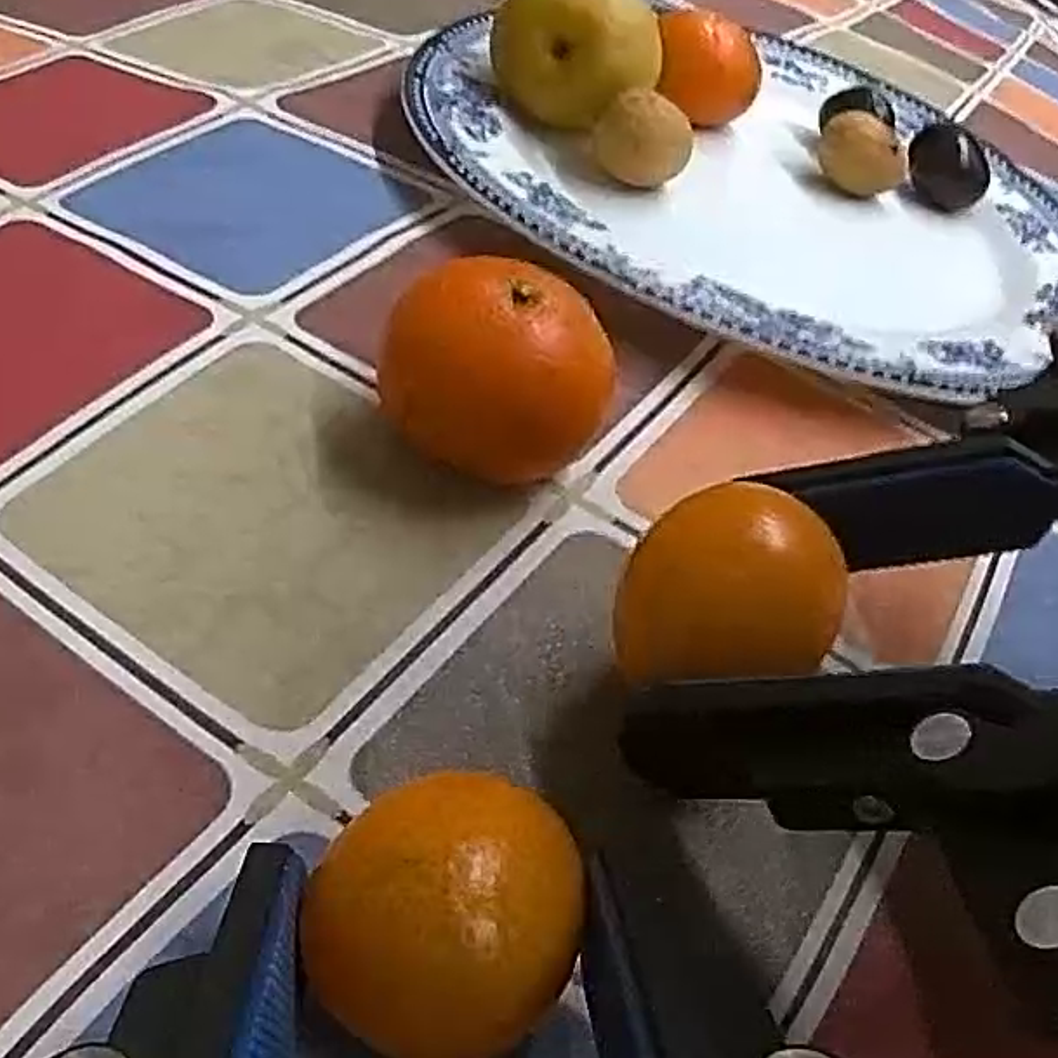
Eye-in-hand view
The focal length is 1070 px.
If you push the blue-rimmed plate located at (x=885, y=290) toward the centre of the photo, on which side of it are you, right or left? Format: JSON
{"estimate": "right"}
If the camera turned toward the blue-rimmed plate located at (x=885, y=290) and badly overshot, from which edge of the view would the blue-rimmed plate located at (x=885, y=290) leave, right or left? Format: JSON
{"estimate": "left"}
